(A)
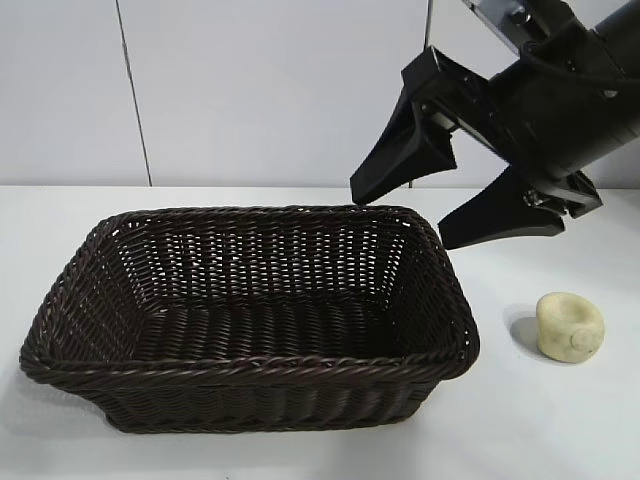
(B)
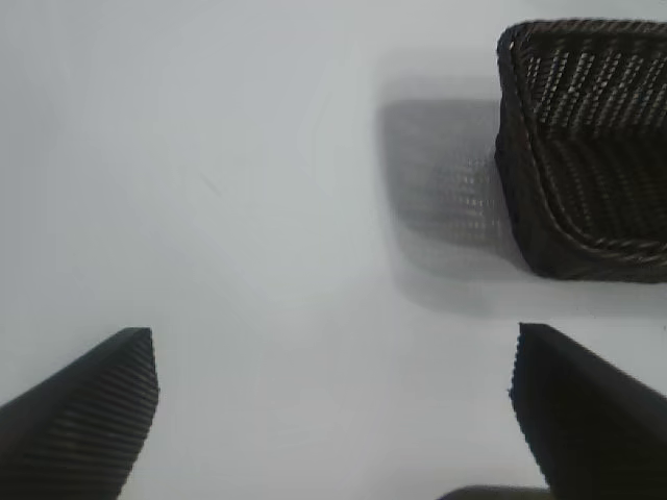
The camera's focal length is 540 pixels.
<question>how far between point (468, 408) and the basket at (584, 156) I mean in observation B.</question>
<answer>Best guess: 244 mm.</answer>
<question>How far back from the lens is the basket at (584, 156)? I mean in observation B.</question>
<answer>The basket at (584, 156) sits about 458 mm away.</answer>
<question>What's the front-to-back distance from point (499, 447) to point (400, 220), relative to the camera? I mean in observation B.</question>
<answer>84 mm.</answer>
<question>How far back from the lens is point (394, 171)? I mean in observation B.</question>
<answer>I'd estimate 444 mm.</answer>
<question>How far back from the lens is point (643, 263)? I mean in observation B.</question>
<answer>That's 316 mm.</answer>
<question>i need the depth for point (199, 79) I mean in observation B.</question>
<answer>Maybe 481 mm.</answer>
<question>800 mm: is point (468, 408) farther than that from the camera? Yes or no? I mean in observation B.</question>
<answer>no</answer>
